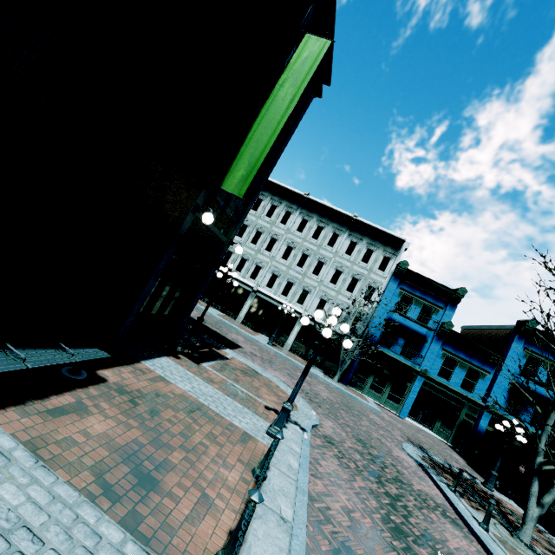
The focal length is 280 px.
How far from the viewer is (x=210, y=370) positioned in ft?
30.8

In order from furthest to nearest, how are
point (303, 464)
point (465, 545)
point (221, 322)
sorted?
1. point (221, 322)
2. point (465, 545)
3. point (303, 464)

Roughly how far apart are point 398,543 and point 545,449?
7427mm

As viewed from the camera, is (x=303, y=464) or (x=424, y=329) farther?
(x=424, y=329)

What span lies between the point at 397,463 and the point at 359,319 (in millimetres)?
14153

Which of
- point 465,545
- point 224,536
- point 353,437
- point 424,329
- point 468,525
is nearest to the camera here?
point 224,536

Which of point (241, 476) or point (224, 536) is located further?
point (241, 476)

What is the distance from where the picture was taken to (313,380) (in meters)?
18.2

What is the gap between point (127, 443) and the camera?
4324 millimetres

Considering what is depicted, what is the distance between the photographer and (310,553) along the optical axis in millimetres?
4273

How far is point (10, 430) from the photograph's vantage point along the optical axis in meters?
3.50

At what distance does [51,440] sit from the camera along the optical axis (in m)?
3.67

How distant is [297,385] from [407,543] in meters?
3.86

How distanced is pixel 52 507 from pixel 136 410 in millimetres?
2353

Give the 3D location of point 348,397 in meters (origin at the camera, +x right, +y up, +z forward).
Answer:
(4.78, -8.12, 18.77)

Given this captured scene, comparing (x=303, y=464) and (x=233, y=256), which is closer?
(x=303, y=464)

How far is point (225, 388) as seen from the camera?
862 centimetres

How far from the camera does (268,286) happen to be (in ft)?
84.5

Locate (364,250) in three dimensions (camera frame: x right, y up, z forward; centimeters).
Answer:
(790, 248, 2516)

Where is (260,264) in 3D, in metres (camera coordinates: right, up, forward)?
(-1.59, 1.27, 26.16)

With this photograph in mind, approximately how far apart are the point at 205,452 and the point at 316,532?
2342 mm

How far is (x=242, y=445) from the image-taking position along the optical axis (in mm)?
5973

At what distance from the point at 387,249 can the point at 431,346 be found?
8.82 metres
